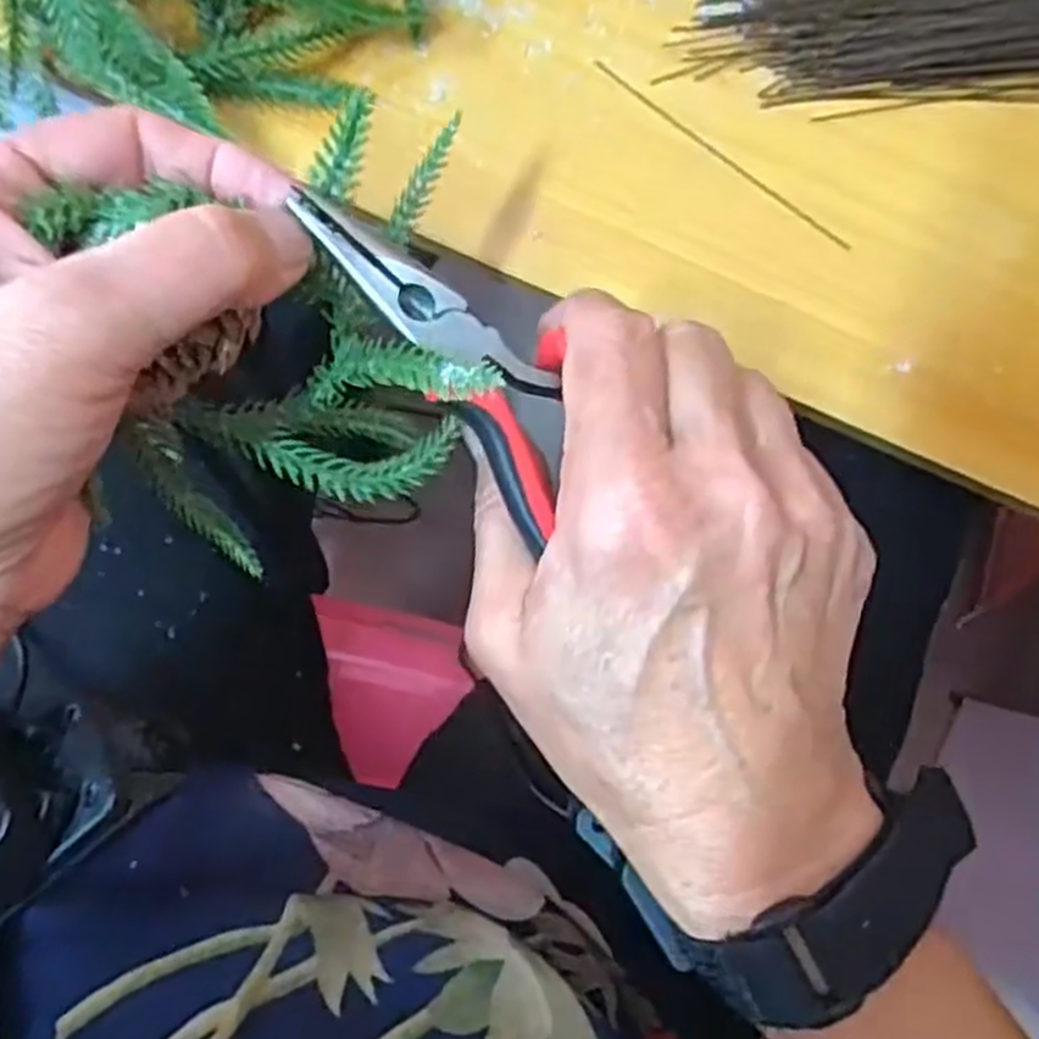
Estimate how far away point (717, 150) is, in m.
0.30
